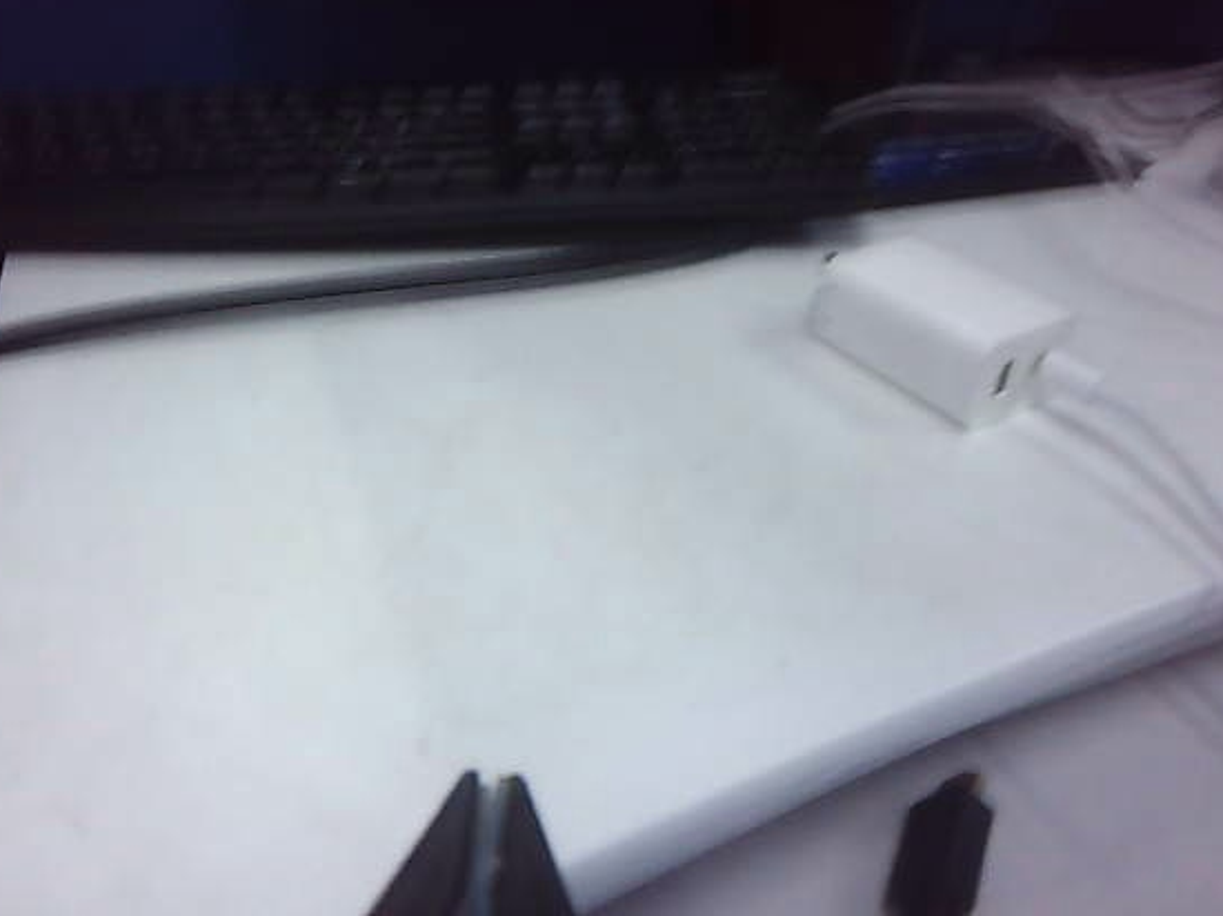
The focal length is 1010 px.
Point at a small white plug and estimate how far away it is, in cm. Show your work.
Location: (919, 339)
Edge pixels: (826, 270), (1033, 378)
Apparent span = √((1033 − 826)² + (378 − 270)²) = 233 px
Physical span ≈ 7.3 cm
Depth = focal length × physical span ÷ apparent span = 1010 × 7.3 ÷ 233 = 31.6 cm
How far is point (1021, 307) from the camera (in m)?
0.31
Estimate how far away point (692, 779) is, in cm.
19.5
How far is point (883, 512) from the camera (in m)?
0.27
